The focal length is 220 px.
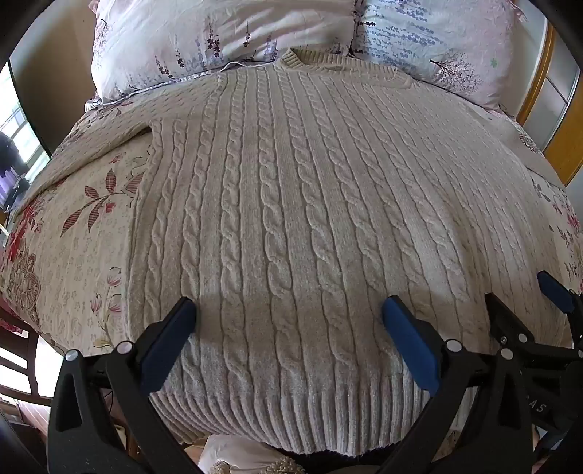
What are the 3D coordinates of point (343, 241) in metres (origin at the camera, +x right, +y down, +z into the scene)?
(0.031, 0.002, 0.128)

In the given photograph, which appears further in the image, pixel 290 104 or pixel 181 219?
pixel 290 104

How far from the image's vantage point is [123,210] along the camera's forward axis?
0.147m

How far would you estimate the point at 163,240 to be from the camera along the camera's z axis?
0.425 ft

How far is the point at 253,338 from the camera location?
0.331 feet

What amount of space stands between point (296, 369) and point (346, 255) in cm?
6.7

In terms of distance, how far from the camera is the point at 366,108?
215 millimetres

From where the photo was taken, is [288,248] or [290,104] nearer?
[288,248]

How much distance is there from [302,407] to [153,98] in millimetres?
427

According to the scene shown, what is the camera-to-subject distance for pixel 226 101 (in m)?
0.220

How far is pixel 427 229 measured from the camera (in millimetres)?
131

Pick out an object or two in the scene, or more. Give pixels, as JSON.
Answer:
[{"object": "bed", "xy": [84, 255]}, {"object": "cream cable-knit sweater", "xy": [291, 204]}]

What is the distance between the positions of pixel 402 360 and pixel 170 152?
0.233 m

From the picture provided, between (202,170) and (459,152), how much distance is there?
261 mm

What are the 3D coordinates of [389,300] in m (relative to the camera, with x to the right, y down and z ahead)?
(0.049, 0.031, 0.101)

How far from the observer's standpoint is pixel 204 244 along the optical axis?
12.8 centimetres

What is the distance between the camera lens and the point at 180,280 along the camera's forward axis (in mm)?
117

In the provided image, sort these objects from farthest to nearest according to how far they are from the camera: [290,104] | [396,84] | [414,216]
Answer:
[396,84]
[290,104]
[414,216]
